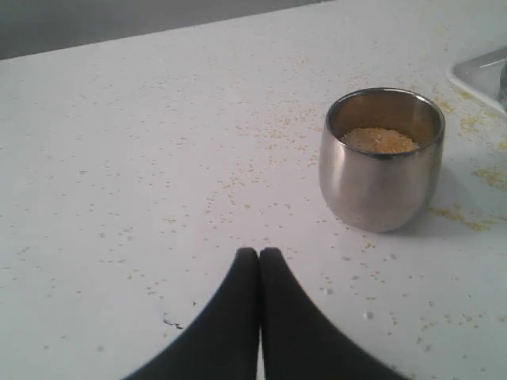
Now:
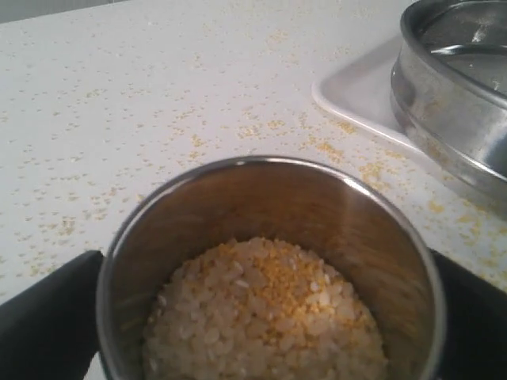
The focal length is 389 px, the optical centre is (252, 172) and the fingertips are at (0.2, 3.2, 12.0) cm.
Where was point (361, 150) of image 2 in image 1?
[468, 109]
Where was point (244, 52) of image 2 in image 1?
[409, 40]
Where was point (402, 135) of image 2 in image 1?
[498, 102]
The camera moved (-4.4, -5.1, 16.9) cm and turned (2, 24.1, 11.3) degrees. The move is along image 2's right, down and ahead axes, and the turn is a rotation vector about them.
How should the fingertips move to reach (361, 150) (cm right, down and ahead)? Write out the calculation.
Match in image 1: (468, 109)
Lens distortion: small
With the camera's turn undone = (468, 109) rotated by (-2, -24.1, -11.3) degrees = (273, 108)
Parallax in x = 273 - 361 = -88 px
Pixels from centre = 273 - 252 = 21 px
Depth = (focal length × move right - pixels from centre × move ahead) / parallax = (389 × (-4.4) - 21 × 16.9) / (-88) = (-1711.6 - 354.9) / (-88) = -2066.5 / (-88) = 23.5 cm
Right of the camera = (x - centre x) × depth / focal length = (361 - 252) × 23.5 / 389 = 6.6 cm
Down from the camera = (y - centre y) × depth / focal length = (150 - 172) × 23.5 / 389 = -1.3 cm
From the fingertips = (right, down, depth) - fingertips = (6.6, -1.3, 23.5) - (0.2, 3.2, 12.0) = (6.4, -4.5, 11.5) cm
Between the fingers? no
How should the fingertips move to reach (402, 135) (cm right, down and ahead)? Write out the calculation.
Match in image 1: (498, 102)
Lens distortion: small
With the camera's turn undone = (498, 102) rotated by (-2, -24.1, -11.3) degrees = (294, 100)
Parallax in x = 294 - 402 = -108 px
Pixels from centre = 294 - 252 = 42 px
Depth = (focal length × move right - pixels from centre × move ahead) / parallax = (389 × (-4.4) - 42 × 16.9) / (-108) = (-1711.6 - 709.8) / (-108) = -2421.4 / (-108) = 22.4 cm
Right of the camera = (x - centre x) × depth / focal length = (402 - 252) × 22.4 / 389 = 8.6 cm
Down from the camera = (y - centre y) × depth / focal length = (135 - 172) × 22.4 / 389 = -2.1 cm
From the fingertips = (right, down, depth) - fingertips = (8.6, -2.1, 22.4) - (0.2, 3.2, 12.0) = (8.4, -5.3, 10.4) cm
Between the fingers? no
